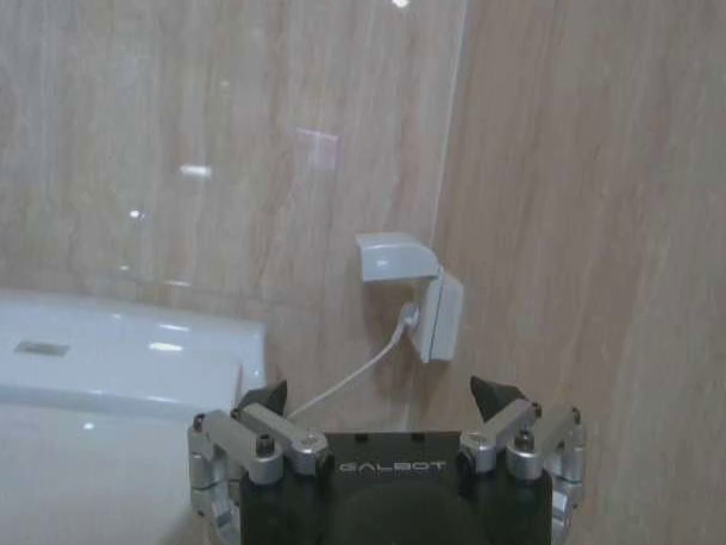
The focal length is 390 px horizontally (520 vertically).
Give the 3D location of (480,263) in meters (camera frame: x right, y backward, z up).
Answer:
(0.162, -0.529, 0.009)

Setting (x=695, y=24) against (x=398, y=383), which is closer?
(x=695, y=24)

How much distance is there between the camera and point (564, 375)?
0.37 metres

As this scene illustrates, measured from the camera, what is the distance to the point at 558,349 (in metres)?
0.38

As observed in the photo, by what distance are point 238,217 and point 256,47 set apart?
0.641ft

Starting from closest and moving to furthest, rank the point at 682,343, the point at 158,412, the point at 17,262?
the point at 682,343
the point at 158,412
the point at 17,262

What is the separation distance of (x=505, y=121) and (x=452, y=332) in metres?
0.23

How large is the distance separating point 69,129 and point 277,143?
0.958 ft

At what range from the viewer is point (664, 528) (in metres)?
0.27

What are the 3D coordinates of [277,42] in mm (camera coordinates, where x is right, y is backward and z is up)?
(-129, -588, 263)

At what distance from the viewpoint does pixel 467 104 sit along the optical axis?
62.2 cm

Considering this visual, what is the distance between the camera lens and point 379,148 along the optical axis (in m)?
0.62

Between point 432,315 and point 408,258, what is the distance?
74 millimetres

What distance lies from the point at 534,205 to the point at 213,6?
1.641 feet

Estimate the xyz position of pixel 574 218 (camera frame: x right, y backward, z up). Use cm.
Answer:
(20.8, -37.5, 4.0)

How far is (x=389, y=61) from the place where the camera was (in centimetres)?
61.6

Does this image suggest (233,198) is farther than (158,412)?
Yes

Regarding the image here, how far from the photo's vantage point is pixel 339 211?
616 millimetres

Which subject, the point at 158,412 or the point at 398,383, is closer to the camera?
the point at 158,412

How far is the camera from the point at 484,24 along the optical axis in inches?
23.27

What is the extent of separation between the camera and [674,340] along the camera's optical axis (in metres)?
0.27

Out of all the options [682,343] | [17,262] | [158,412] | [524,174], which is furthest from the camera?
[17,262]

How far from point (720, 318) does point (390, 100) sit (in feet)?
1.57
